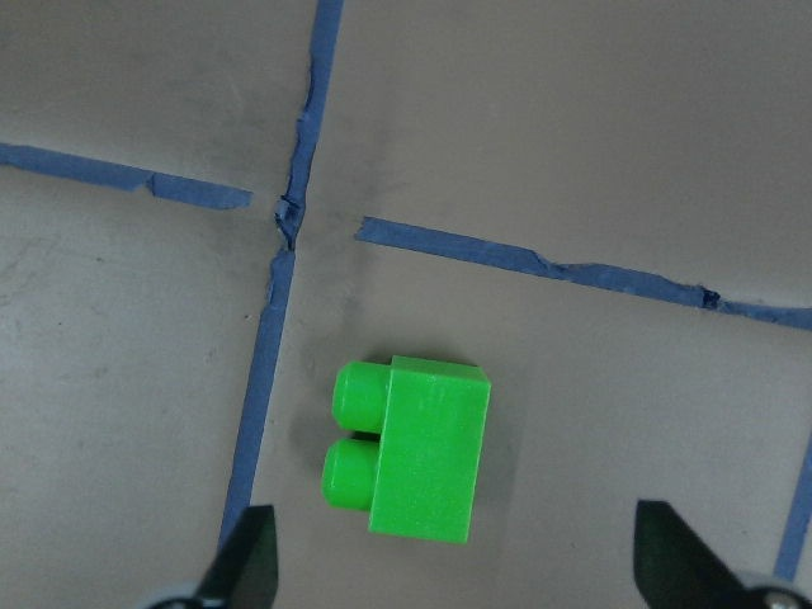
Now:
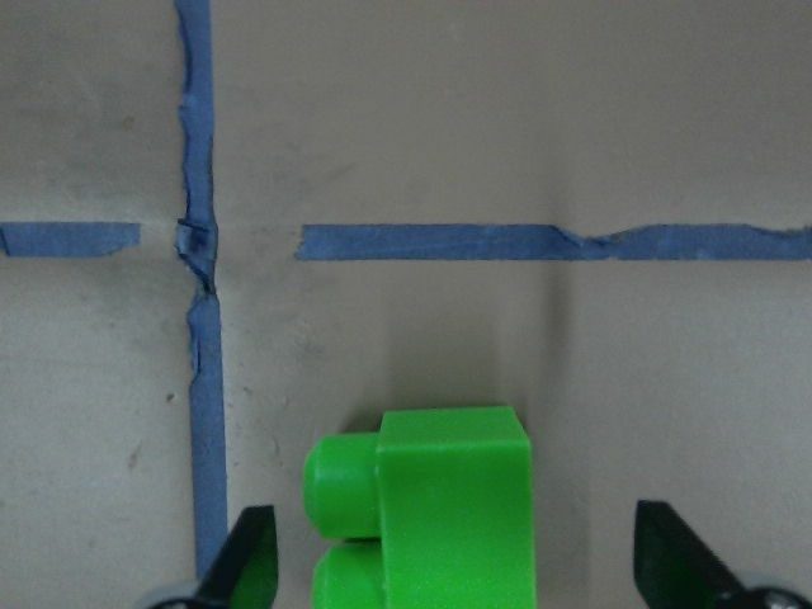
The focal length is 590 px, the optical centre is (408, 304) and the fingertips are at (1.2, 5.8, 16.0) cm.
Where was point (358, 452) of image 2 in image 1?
[376, 372]
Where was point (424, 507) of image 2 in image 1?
[414, 415]
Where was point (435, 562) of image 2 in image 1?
[414, 455]
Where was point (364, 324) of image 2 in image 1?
[392, 292]
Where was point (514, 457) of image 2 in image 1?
[479, 394]
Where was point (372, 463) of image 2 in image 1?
[385, 381]
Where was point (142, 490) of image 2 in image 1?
[211, 378]
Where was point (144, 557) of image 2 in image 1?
[200, 426]
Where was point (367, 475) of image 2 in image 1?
[380, 388]
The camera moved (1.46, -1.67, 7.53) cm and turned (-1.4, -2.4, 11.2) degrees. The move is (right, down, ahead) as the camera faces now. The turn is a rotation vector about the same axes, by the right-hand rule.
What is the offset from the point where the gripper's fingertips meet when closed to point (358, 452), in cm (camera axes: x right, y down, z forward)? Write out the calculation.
Same point in image 1: (376, 372)
Lens distortion: small
Corrected for the turn = (376, 372) rotated by (1.4, 2.4, -11.2) degrees = (413, 360)
Shift in y = 360 - 452 = -92 px
Pixels from centre = 360 - 304 = 56 px
Depth = (focal length * move down - pixels from centre * move ahead) / shift = (590 * (-1.67) - 56 * 7.53) / (-92) = (-985.3 - 421.68) / (-92) = -1406.98 / (-92) = 15.3 cm
Right of the camera = (x - centre x) * depth / focal length = (358 - 408) * 15.3 / 590 = -1.3 cm
Down from the camera = (y - centre y) * depth / focal length = (452 - 304) * 15.3 / 590 = 3.8 cm
Offset = (right, down, depth) - fingertips = (-1.3, 3.8, 15.3) - (1.2, 5.8, 16.0) = (-2.5, -2.0, -0.7) cm
Between the fingers? no
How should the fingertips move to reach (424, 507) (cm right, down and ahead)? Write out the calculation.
Same point in image 1: (414, 415)
Lens distortion: small
Corrected for the turn = (414, 415) rotated by (1.4, 2.4, -11.2) degrees = (459, 395)
Shift in y = 395 - 507 = -112 px
Pixels from centre = 395 - 304 = 91 px
Depth = (focal length * move down - pixels from centre * move ahead) / shift = (590 * (-1.67) - 91 * 7.53) / (-112) = (-985.3 - 685.23) / (-112) = -1670.53 / (-112) = 14.9 cm
Right of the camera = (x - centre x) * depth / focal length = (424 - 408) * 14.9 / 590 = 0.4 cm
Down from the camera = (y - centre y) * depth / focal length = (507 - 304) * 14.9 / 590 = 5.1 cm
Offset = (right, down, depth) - fingertips = (0.4, 5.1, 14.9) - (1.2, 5.8, 16.0) = (-0.8, -0.7, -1.1) cm
Between the fingers? yes
